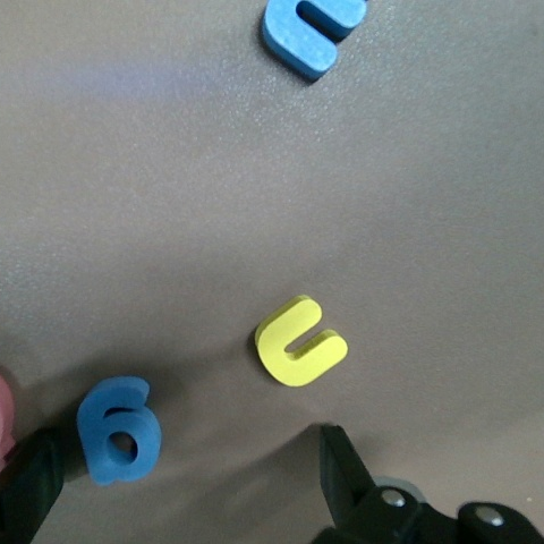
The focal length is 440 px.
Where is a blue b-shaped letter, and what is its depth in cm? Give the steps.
Location: (120, 428)
Endpoints: (105, 380), (133, 481)
Apparent size = √((133 − 105)² + (481 − 380)²) = 105 px
Physical size ≈ 3.4 cm
Depth = focal length × physical size ÷ apparent size = 440 × 3.4 ÷ 105 = 14.2 cm
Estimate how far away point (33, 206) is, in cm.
13.0
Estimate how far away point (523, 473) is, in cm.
15.4
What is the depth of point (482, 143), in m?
0.132
